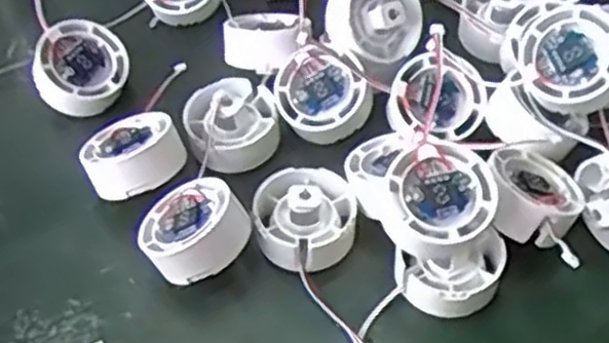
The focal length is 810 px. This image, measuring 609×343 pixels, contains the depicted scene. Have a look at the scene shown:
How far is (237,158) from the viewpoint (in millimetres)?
463

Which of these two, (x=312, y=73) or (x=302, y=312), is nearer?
(x=302, y=312)

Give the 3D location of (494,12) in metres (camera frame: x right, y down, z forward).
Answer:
(0.122, -0.102, 0.521)

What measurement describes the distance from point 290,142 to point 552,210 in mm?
159

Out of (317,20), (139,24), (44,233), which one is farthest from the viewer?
(139,24)

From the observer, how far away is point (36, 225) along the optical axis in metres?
0.462

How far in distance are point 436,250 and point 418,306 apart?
3.4 cm

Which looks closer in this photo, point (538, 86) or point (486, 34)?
point (538, 86)

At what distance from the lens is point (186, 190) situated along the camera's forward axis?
434 millimetres

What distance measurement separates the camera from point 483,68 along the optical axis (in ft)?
1.677

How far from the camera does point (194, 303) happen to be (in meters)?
0.421

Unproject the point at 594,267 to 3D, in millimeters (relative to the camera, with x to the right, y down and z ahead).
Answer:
(153, 51, 425)

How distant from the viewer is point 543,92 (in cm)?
43.7

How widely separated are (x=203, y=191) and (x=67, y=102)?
0.122 metres

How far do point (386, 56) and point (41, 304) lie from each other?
0.245 m

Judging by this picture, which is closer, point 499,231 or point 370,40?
point 499,231

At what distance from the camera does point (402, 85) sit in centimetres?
46.4

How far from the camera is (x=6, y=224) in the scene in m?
0.464

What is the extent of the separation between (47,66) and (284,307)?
0.690 feet

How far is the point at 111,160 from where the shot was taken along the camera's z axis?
43.8 centimetres

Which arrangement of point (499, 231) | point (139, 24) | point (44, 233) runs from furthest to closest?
point (139, 24), point (44, 233), point (499, 231)

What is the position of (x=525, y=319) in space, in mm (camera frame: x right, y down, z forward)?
(112, 75, 406)

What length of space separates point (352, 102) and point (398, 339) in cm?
13.9
